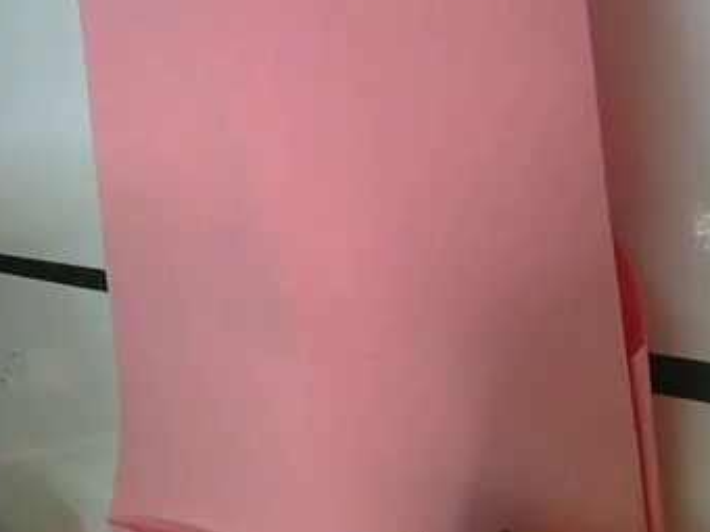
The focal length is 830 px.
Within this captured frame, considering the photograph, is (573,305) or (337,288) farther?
(337,288)

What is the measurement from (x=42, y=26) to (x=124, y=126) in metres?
0.036

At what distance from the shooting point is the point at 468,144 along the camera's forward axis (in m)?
0.088

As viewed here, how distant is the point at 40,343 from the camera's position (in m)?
0.171

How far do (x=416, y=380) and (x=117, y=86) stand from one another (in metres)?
0.077

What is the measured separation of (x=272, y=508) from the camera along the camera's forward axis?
0.121m

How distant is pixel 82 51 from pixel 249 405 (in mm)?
73

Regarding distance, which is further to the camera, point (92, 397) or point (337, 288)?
point (92, 397)

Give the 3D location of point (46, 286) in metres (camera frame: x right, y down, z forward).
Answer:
(-0.059, 0.004, 0.168)

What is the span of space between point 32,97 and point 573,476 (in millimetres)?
130

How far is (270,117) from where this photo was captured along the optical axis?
0.113 metres

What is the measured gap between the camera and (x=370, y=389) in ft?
0.340

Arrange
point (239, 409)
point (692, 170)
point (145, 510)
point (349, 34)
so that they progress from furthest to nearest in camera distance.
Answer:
point (145, 510)
point (239, 409)
point (349, 34)
point (692, 170)

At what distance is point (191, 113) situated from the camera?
0.416 ft

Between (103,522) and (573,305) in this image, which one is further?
(103,522)

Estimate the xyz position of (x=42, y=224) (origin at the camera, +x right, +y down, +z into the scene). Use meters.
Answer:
(-0.060, -0.008, 0.167)

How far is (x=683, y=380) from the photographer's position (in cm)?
7.8

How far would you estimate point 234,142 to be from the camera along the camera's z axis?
120 mm

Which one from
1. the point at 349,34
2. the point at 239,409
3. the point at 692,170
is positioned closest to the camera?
the point at 692,170

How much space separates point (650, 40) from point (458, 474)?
2.04 inches

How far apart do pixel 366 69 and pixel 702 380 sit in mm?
52

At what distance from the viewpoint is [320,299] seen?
0.109 m

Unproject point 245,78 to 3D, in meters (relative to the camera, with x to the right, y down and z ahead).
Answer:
(-0.015, -0.026, 0.117)
